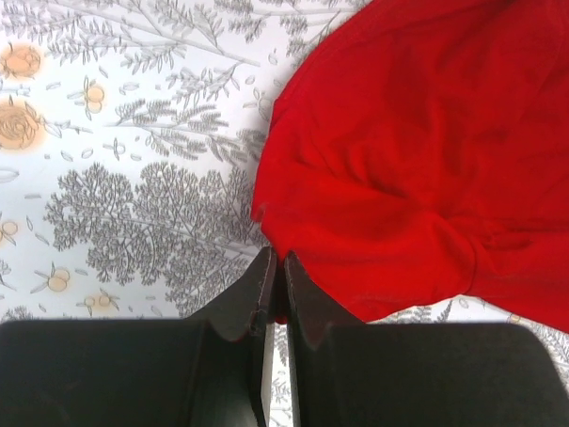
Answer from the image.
Could you figure out which of point (x=523, y=306) and point (x=116, y=107) is farther away? Answer in a sentence.
That's point (x=523, y=306).
What's the front-to-back distance from point (x=223, y=313) to point (x=151, y=244), relative to the camera, in inches? Tell me briefly.
Close to 6 inches.
Does the gap between the lens and point (x=499, y=97) exceed 20 inches?
no
depth of point (x=213, y=134)
(in inches) Answer in a sentence.
I'd say 9 inches.
